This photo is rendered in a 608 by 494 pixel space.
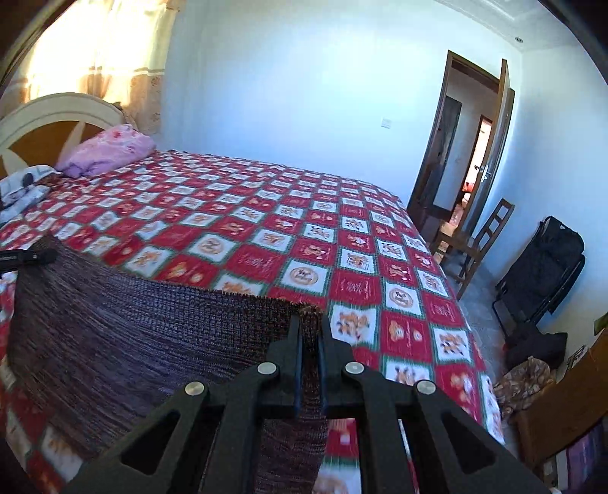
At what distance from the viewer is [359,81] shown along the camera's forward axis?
150.7cm

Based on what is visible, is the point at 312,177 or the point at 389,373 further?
the point at 312,177

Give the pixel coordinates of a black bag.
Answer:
[547,266]

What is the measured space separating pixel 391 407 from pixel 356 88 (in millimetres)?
2123

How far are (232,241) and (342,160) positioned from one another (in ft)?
5.655

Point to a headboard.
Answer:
(49, 125)

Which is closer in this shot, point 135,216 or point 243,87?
point 135,216

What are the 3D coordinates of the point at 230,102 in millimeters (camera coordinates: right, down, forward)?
(-618, -1313, 1617)

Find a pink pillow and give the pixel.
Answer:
[110, 150]

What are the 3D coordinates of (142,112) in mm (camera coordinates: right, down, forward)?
(-1278, -1141, 1251)

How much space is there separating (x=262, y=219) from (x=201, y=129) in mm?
1752

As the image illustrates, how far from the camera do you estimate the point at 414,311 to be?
385mm

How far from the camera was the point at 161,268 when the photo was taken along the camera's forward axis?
1.174 feet

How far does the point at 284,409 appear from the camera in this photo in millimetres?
61

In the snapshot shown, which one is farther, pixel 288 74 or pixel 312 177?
pixel 288 74

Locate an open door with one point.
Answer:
[496, 149]

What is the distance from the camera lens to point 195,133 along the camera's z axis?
1.745 meters

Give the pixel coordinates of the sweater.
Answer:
[125,327]

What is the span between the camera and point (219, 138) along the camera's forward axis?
5.863 feet

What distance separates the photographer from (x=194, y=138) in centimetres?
176.9

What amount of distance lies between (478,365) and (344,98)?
2003 millimetres

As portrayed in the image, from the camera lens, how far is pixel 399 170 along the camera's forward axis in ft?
6.321

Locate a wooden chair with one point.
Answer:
(479, 243)
